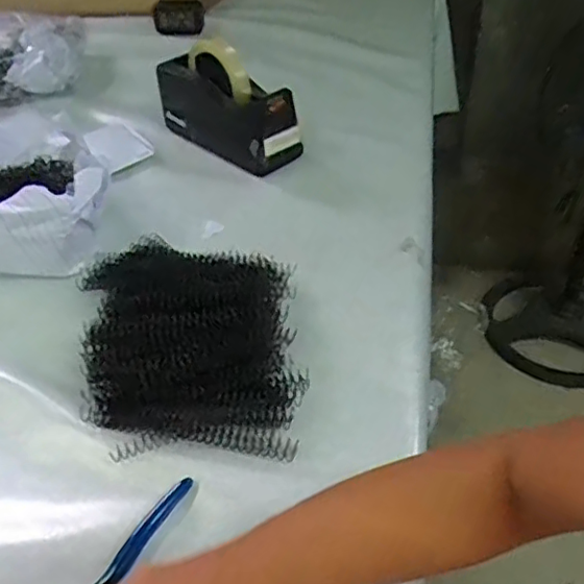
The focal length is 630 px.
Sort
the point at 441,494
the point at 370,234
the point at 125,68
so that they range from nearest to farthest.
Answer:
the point at 441,494 → the point at 370,234 → the point at 125,68

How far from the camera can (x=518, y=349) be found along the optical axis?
1743mm

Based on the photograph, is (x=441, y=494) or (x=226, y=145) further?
(x=226, y=145)

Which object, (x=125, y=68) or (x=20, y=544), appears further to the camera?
(x=125, y=68)

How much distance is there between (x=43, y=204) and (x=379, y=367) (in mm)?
335

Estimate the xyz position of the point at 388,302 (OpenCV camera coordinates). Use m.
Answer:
(0.090, 0.010, 0.584)

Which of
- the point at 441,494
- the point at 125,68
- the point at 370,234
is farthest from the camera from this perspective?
the point at 125,68

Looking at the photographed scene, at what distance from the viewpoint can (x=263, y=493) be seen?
442 millimetres

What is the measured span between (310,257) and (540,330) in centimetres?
133.0

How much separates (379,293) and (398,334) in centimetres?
5.0

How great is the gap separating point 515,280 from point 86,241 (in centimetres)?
188.1

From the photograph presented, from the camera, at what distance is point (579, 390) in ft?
5.337

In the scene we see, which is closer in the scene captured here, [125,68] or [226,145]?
[226,145]

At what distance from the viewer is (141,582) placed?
0.320 metres

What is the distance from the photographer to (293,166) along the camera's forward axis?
796 mm

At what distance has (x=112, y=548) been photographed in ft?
1.365

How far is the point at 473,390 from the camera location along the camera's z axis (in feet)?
5.211

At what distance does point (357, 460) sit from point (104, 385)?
20.4 cm

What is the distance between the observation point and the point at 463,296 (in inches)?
84.80

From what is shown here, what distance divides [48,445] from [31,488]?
3.7cm

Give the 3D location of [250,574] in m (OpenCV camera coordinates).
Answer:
(-0.021, 0.144, 0.320)

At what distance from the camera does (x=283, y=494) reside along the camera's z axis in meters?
0.441

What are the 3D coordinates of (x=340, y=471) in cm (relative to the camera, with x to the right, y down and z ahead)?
(3.5, 13.1, 45.7)
